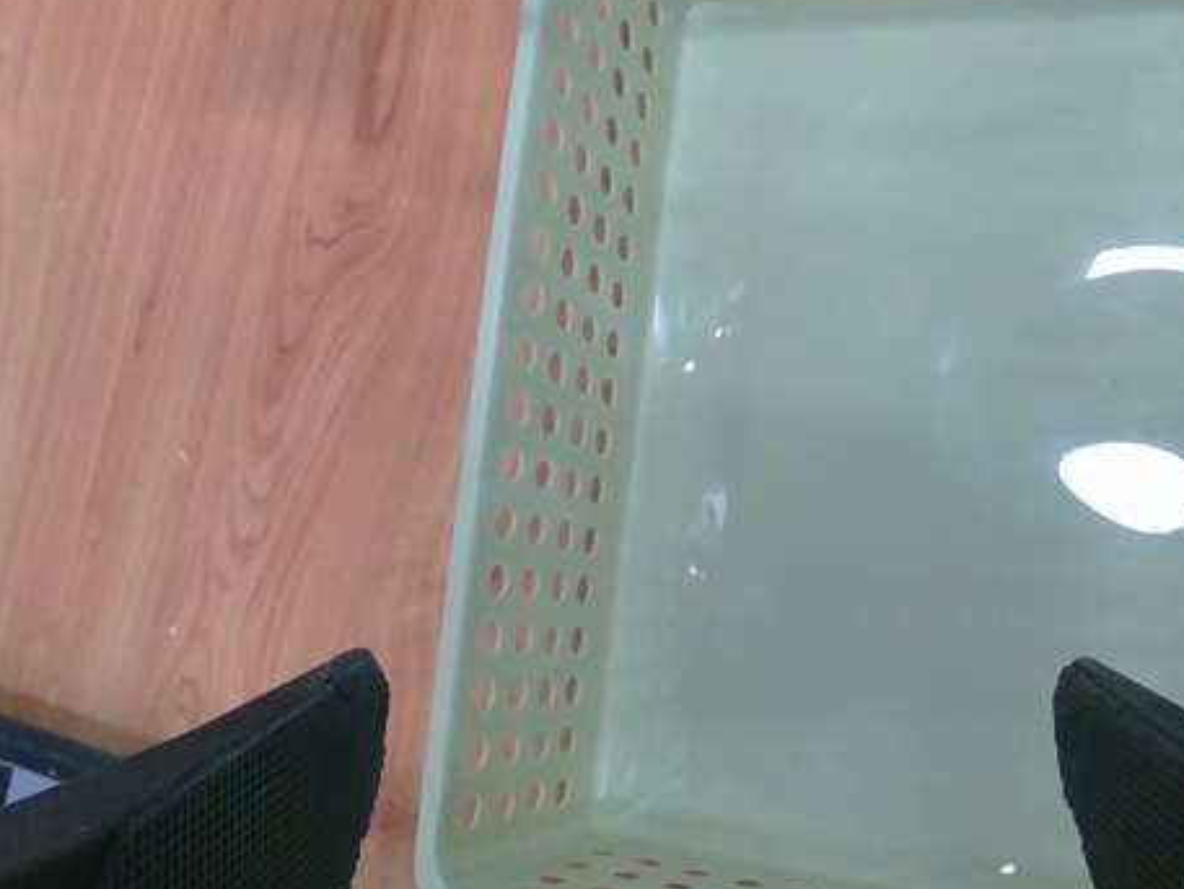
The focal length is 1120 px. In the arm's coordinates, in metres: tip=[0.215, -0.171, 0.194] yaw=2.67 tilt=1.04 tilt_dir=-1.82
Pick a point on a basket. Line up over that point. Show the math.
Basket: at (949, 374)
Going straight down, the gripper lands at: (939, 679)
Offset right in the image ~ 0.003 m
Offset up in the image ~ 0.088 m
Image right, in the arm's axes = (cos(yaw), sin(yaw)) = (cos(2.67), sin(2.67)) = (-0.891, 0.454)
Image up, in the arm's axes = (-sin(yaw), cos(yaw)) = (-0.454, -0.891)
Move = offset right * image right + offset up * image up = 0.003 * (-0.891, 0.454) + 0.088 * (-0.454, -0.891) = (-0.043, -0.077) m
Target = tip + move = (0.215, -0.171) + (-0.043, -0.077) = (0.172, -0.248) m
Distance to move = sqrt((-0.043)**2 + (-0.077)**2) = 0.088 m
Lined up to begin with (within 0.02 m)? 0.088 >= 0.02, so no
